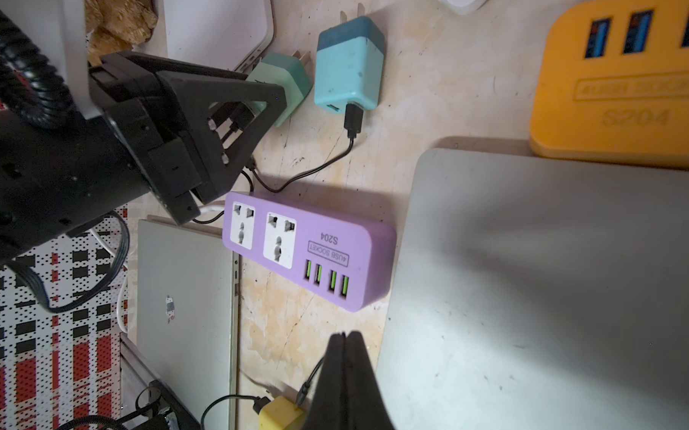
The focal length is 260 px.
- the surface at (504, 144) to the surface at (227, 58) dist: 26.8 cm
- the surface at (210, 295) camera distance: 29.2 cm
- the surface at (275, 346) camera range: 24.3 cm
- 3D dist the surface at (210, 295) to the surface at (170, 200): 19.3 cm
- camera range to the surface at (170, 200): 13.4 cm
- Distance (the surface at (251, 231), the surface at (286, 179)): 5.3 cm
- the surface at (227, 58) z distance from camera: 26.1 cm
